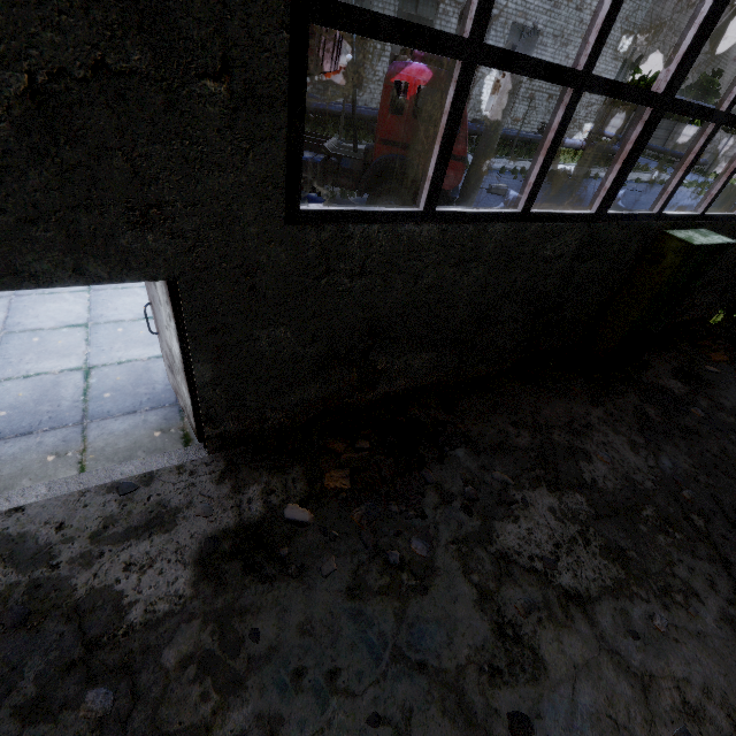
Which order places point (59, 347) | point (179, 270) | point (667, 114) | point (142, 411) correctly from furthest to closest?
point (667, 114), point (59, 347), point (142, 411), point (179, 270)

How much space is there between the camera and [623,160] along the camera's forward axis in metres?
4.14

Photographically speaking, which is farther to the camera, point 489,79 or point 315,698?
point 489,79

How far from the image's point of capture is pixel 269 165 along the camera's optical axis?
2.51 m

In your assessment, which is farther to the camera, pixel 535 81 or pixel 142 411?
pixel 535 81

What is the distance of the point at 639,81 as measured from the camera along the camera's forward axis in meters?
46.7

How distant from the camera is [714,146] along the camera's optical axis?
39656mm

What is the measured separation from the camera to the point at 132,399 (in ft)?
15.3

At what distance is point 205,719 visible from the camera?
102 inches

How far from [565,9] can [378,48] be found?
15.0 meters

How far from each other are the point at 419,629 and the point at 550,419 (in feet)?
12.0

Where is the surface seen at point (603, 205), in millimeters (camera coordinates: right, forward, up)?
(2871, 4492, 1986)

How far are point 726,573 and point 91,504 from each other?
22.4ft

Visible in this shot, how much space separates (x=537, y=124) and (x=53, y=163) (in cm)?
3878

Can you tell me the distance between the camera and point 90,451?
13.3ft

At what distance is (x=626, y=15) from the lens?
28500 millimetres

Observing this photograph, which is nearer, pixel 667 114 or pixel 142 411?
pixel 142 411

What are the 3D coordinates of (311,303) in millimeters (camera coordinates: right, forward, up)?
(-529, 3418, 603)

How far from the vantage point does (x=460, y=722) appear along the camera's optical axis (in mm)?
2822

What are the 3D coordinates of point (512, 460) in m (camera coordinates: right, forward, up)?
(1.91, 4.87, -1.22)

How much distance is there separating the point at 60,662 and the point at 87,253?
294 centimetres

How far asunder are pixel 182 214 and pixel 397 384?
321cm

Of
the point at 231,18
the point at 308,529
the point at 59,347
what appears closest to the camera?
the point at 231,18
